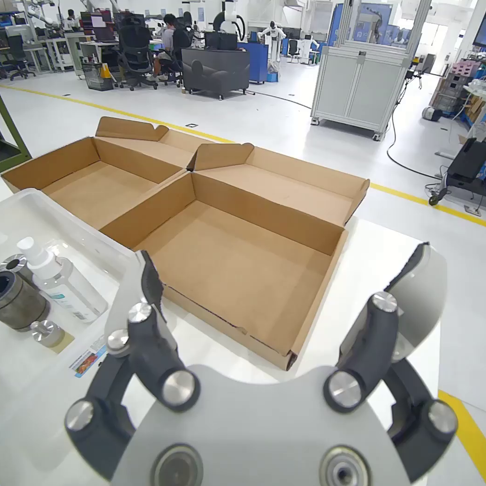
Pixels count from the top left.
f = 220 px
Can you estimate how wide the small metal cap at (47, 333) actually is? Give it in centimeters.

Around 2.6 cm, I'd say.

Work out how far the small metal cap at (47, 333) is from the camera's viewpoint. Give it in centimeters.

Its depth is about 23.7 cm.

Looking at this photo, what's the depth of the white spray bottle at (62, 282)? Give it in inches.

The camera is 9.2 in from the white spray bottle at (62, 282).

